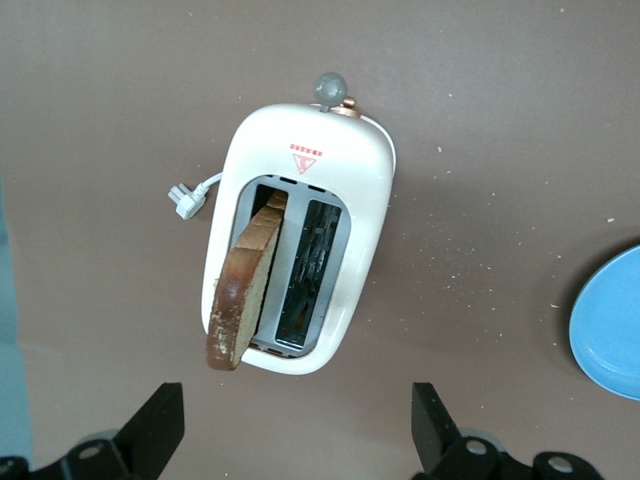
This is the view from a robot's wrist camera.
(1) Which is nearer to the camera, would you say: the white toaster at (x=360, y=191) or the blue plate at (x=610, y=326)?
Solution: The white toaster
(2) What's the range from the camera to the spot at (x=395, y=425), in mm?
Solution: 534mm
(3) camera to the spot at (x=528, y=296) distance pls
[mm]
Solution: 449mm
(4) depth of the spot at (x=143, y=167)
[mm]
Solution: 476mm
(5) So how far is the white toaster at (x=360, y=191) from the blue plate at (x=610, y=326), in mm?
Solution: 363mm
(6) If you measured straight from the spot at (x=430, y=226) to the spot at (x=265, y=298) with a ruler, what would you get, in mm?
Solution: 218mm
